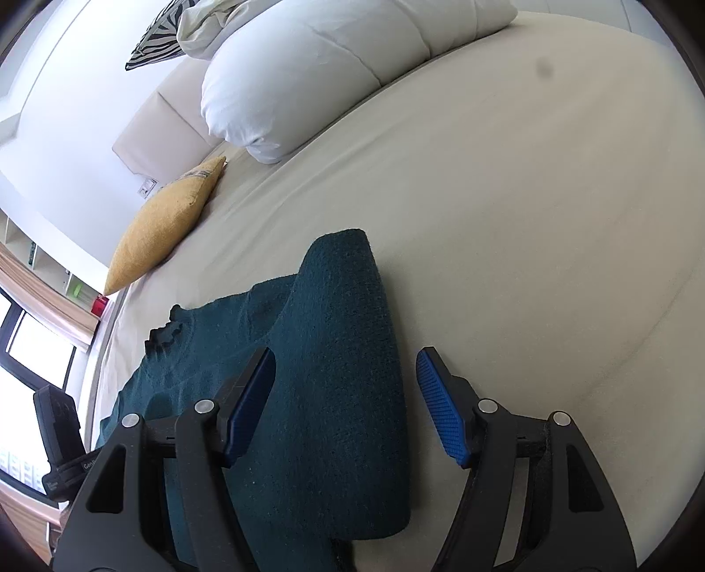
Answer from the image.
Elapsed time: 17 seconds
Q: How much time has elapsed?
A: 17 seconds have elapsed.
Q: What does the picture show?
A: A black gripper with blue pads is positioned by a dark teal garment on a beige bed.
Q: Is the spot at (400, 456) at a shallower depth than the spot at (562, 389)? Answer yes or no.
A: no
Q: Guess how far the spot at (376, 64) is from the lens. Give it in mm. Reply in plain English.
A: From the lens, the spot at (376, 64) is about 317 millimeters away.
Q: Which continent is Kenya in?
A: Africa
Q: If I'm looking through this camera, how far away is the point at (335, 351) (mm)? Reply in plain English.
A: The z-distance from the camera to the point at (335, 351) is 126 millimeters.
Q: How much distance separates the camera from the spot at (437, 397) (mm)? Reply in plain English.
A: The spot at (437, 397) appears at a camera distance of 88 millimeters.
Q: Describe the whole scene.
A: A dark teal garment lies on a bed with a beige sheet, with black gripper fingers with blue pads in front of it. A mustard yellow pillow, white bedding and a zebra-striped item are further back. A window with a pinkish curtain and some shelves are on the left.
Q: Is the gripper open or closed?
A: Open
